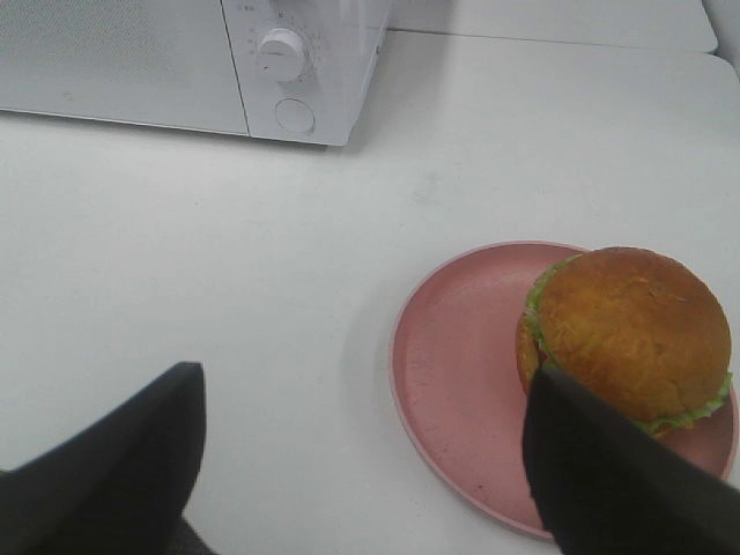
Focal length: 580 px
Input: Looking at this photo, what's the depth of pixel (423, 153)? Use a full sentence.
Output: The distance between the camera and pixel (423, 153) comes out to 53.3 cm.
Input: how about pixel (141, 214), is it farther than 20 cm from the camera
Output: yep
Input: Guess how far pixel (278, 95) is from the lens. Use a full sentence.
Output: Judging by eye, pixel (278, 95) is 48.5 cm from the camera.
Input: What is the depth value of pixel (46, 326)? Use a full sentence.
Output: Pixel (46, 326) appears at a camera distance of 41.7 cm.
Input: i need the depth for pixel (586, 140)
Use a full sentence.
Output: Pixel (586, 140) has a depth from the camera of 53.9 cm.
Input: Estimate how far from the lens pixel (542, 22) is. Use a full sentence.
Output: From the viewpoint of this photo, pixel (542, 22) is 66.9 cm away.
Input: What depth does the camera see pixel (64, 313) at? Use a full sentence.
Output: The camera sees pixel (64, 313) at a depth of 42.3 cm.
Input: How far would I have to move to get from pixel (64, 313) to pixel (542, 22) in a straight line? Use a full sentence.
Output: Measured in 3D, the distance from pixel (64, 313) to pixel (542, 22) is 57.7 cm.
